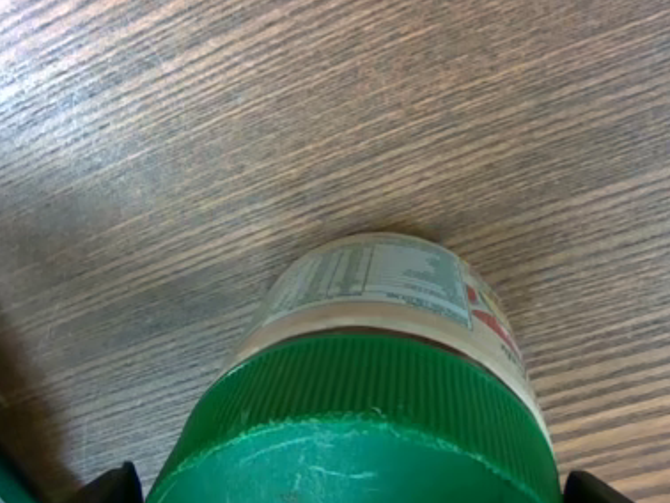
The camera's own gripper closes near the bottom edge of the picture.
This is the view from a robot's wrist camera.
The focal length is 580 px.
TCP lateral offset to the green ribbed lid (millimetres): right 9
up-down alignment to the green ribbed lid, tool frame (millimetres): up 26
